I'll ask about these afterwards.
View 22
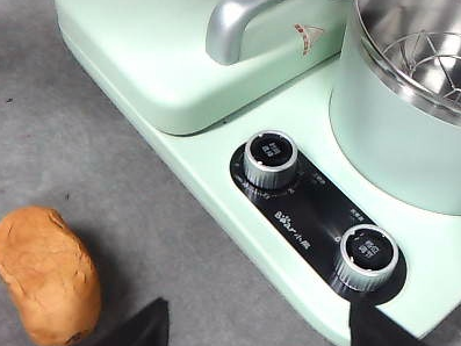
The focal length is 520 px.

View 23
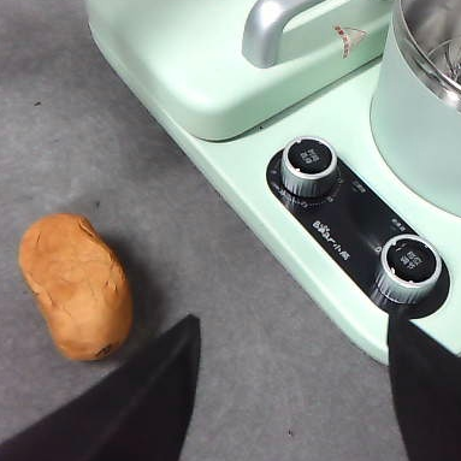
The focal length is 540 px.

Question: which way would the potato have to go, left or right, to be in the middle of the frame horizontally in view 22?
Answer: Right

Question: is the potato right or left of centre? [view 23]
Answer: Left

